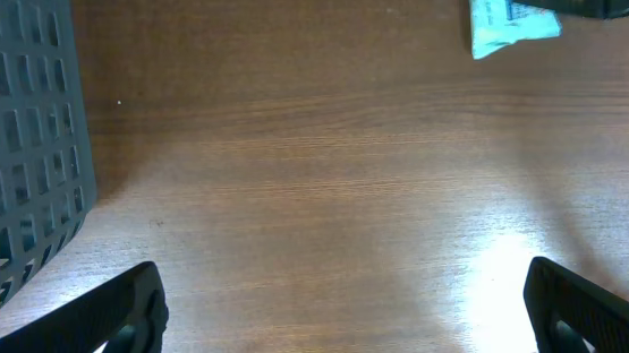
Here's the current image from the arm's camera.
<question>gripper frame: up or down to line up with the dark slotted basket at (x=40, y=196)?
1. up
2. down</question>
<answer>2. down</answer>
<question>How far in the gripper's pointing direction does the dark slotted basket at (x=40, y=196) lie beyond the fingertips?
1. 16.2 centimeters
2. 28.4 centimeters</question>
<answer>1. 16.2 centimeters</answer>
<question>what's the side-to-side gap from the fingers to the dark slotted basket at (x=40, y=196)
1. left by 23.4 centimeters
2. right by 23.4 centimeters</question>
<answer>1. left by 23.4 centimeters</answer>
